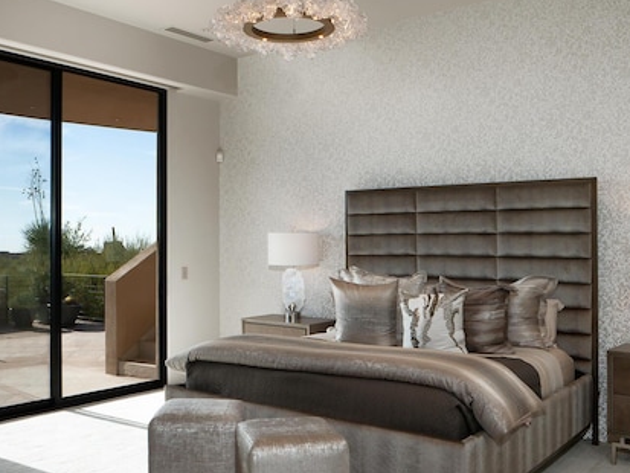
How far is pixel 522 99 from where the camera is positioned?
4.83m

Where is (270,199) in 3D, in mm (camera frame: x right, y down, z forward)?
(-416, -351, 6278)

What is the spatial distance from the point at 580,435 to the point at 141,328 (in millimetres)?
3631

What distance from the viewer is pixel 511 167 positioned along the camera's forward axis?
487 centimetres

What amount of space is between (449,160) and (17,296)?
343cm

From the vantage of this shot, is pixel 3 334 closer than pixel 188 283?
Yes

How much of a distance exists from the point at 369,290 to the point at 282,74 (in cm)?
266

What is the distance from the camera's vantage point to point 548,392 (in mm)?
3836

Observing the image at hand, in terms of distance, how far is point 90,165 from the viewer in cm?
556

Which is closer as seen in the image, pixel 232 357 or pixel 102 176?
pixel 232 357

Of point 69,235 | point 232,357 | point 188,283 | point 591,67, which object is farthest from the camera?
point 188,283

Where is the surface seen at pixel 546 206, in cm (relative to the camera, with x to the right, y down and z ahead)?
(155, -20, 458)

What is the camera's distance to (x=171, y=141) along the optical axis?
20.2 ft

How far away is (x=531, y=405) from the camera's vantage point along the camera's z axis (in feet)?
10.5

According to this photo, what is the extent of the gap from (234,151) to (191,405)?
12.0 feet

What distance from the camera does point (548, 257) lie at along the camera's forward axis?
15.0ft

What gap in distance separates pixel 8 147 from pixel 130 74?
3.92ft

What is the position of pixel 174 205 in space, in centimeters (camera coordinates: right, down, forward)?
(-131, -29, 620)

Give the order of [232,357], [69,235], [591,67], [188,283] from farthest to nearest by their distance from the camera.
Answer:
[188,283] > [69,235] > [591,67] > [232,357]

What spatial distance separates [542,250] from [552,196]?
0.37 metres

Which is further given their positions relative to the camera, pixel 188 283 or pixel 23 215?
pixel 188 283

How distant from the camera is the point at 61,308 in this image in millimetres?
5280

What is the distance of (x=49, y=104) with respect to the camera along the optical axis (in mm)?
5234
